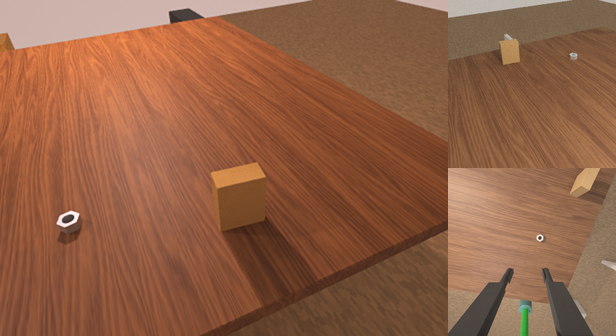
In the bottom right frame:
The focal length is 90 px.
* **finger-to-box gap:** 38 cm
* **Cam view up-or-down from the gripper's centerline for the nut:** up
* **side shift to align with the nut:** 6 cm to the right
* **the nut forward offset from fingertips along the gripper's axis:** 28 cm
